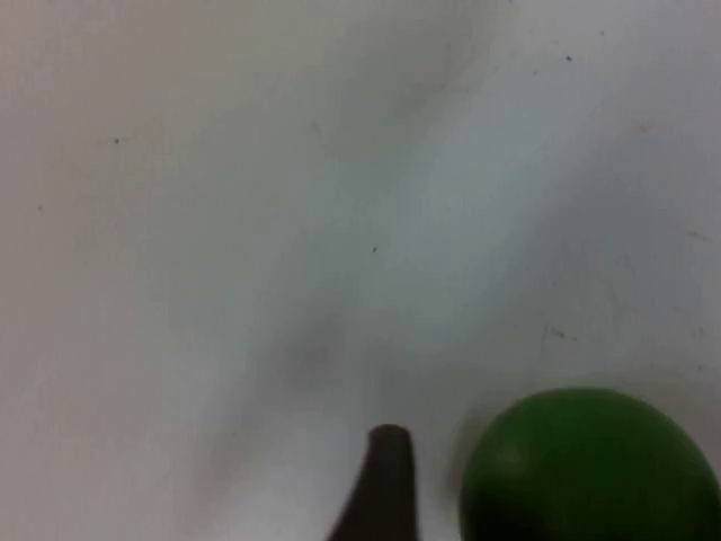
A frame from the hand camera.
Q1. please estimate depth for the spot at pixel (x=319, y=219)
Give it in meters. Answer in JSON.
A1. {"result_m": 0.151}

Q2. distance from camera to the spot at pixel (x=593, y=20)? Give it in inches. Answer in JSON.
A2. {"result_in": 6.0}

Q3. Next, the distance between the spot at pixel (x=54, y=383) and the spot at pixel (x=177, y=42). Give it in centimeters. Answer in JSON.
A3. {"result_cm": 8.1}

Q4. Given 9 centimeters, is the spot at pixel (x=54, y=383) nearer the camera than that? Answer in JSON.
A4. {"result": false}

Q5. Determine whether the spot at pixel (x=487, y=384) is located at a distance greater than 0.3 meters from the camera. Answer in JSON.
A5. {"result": false}

